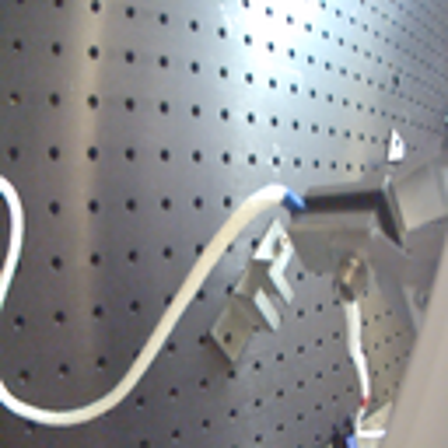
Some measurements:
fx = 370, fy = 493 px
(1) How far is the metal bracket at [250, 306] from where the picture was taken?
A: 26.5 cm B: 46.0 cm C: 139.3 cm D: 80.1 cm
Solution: A
